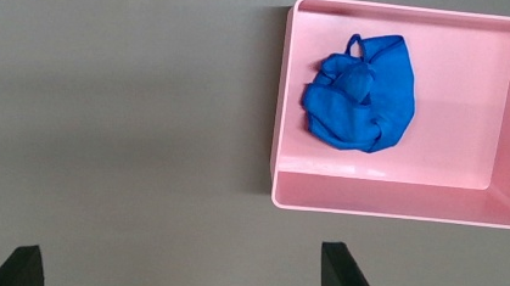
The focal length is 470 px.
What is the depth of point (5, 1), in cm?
61.1
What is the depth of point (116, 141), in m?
0.64
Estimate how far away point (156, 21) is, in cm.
61.3
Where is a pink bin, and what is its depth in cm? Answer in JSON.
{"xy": [474, 161], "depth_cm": 63.7}
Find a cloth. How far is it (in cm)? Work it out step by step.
Pixel: (358, 102)
Edges: (358, 34), (358, 149)
Apparent span = 149 − 34 = 115 px
Actual span ≈ 14.8 cm
Distance from the camera = focal length × actual span / apparent span = 470 × 14.8 / 115 = 60.5 cm
